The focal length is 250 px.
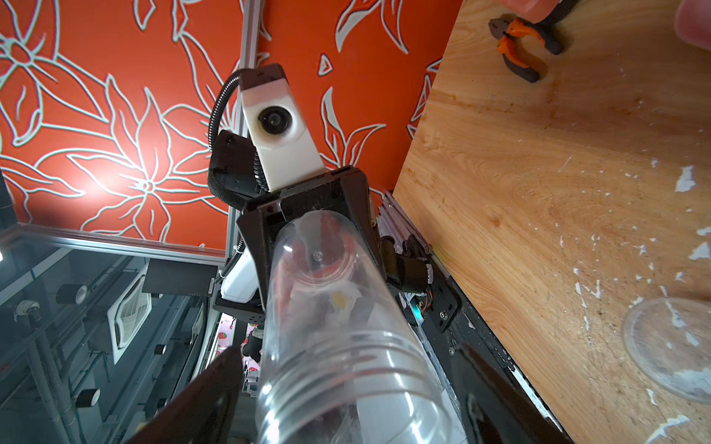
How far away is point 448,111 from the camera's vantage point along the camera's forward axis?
1.698 ft

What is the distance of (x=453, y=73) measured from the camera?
1.696ft

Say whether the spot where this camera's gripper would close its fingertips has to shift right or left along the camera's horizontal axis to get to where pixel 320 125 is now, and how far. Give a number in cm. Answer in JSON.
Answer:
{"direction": "left", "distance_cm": 7.1}

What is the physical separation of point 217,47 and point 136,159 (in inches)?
12.63

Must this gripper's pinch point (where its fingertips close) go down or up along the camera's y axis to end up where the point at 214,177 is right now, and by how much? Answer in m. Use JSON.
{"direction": "up", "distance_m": 0.087}

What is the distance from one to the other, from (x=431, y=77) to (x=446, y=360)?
1.963 ft

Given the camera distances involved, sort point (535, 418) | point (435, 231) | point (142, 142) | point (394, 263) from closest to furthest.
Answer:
point (535, 418) → point (394, 263) → point (435, 231) → point (142, 142)

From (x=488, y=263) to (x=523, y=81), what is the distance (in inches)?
9.71

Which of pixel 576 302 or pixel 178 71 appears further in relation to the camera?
pixel 178 71

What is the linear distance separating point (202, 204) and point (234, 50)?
368 millimetres

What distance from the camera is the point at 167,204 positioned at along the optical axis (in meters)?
0.663

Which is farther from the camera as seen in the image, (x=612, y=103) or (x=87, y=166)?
(x=87, y=166)

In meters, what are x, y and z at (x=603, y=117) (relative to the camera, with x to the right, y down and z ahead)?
(0.264, -0.095, 0.256)

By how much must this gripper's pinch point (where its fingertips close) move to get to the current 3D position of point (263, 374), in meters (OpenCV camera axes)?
(-0.029, -0.001, -0.011)

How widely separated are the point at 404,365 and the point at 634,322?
10.47 inches

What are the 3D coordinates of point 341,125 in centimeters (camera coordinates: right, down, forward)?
(-1.8, -22.3, 65.1)

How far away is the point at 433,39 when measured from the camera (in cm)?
59.8

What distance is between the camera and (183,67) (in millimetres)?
538

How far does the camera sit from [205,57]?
538mm

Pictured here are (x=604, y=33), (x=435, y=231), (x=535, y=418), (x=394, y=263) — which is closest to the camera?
(x=535, y=418)

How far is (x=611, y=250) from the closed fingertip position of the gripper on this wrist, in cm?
28.5

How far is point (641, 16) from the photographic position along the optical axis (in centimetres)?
24.0

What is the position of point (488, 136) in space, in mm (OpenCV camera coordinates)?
(228, -121, 402)

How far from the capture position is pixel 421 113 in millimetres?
670

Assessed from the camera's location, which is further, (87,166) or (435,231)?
(87,166)

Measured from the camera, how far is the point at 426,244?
1.672 ft

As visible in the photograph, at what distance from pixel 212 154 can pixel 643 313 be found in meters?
0.405
